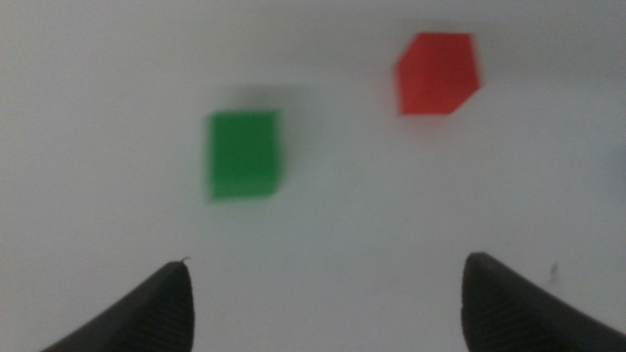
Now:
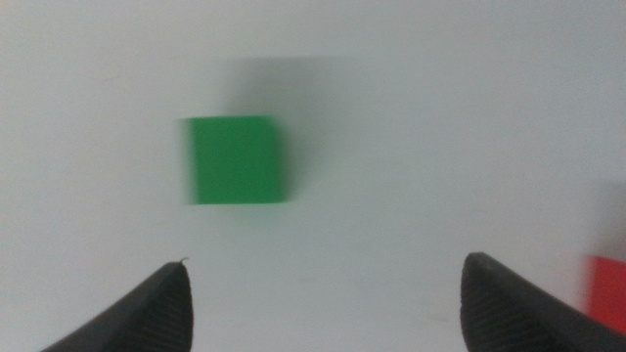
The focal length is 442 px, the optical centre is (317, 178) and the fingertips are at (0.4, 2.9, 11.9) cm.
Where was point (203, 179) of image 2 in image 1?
[220, 168]
